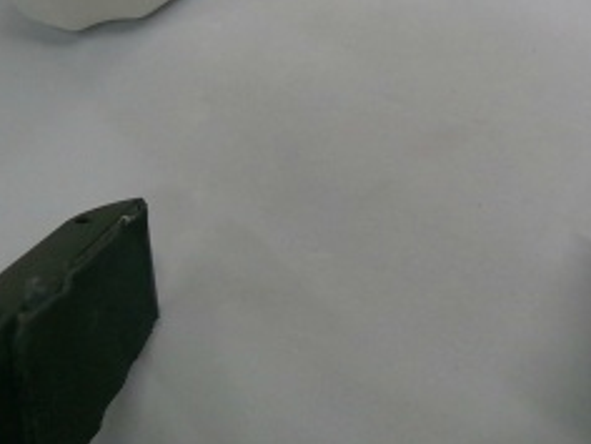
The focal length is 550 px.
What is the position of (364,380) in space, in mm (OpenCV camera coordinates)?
(12, 27, 96)

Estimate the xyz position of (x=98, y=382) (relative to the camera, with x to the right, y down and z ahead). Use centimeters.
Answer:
(-2.6, 2.1, 7.6)

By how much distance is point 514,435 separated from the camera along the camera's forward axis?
0.090 meters

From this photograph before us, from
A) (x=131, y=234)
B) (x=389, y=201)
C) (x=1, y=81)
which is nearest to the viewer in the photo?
(x=131, y=234)

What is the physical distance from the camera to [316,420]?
9.4cm

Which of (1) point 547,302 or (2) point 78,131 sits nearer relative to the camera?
(1) point 547,302

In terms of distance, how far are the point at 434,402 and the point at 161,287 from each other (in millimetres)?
54

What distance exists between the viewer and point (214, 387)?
9.8cm

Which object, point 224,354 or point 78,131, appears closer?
point 224,354

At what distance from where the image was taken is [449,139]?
112mm

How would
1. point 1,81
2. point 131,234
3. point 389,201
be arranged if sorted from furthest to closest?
point 1,81 > point 389,201 > point 131,234

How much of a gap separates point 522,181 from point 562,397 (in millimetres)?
41

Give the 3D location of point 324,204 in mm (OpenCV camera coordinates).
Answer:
(6, -4, 109)

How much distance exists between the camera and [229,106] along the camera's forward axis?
0.120 metres

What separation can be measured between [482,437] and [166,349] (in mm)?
57

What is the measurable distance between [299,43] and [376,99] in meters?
0.024

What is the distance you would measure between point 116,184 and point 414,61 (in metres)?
0.070

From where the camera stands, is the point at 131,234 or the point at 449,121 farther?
the point at 449,121

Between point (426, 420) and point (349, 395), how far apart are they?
1.4 cm

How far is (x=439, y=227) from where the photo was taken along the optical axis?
0.105 m

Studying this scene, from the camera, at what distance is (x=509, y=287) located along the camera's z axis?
9.9 centimetres

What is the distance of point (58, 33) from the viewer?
5.23 inches

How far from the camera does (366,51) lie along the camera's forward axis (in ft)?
0.402
